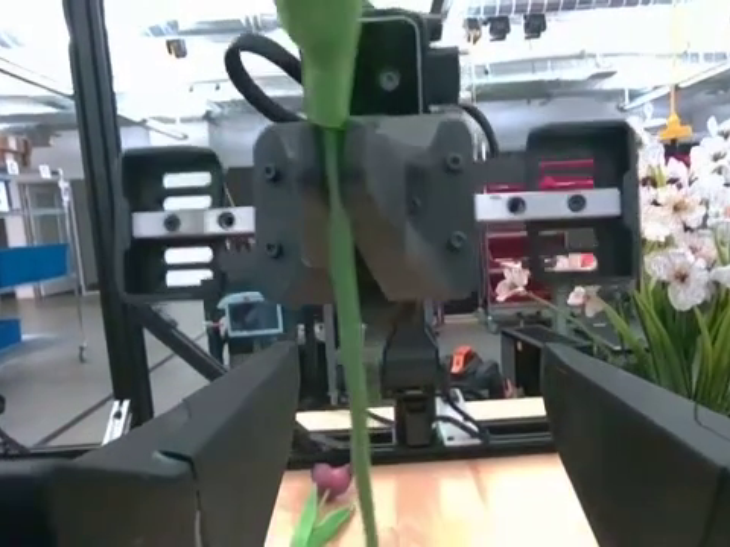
Quick check: how far is the spot at pixel (x=181, y=37) from the spot at pixel (x=478, y=444) in millimeters? No need to be exact.
=> 4548
i need the depth for the spot at pixel (x=631, y=215)
Report lengths in millimeters. No need to be exact.
=> 162
What is the distance between the spot at pixel (x=271, y=180) and the spot at pixel (x=391, y=128), measured point to point in millimeters? No need to be exact.
=> 41
What distance is the spot at pixel (x=102, y=145) from the camera at in millimeters? No need to be exact.
=> 583
How far back from the lens is the spot at pixel (x=650, y=438) in millimeters? No need to be exact.
=> 69
How far into the scene is the spot at pixel (x=391, y=128), counting from the camera in millimeters? No need to be exact.
=> 152
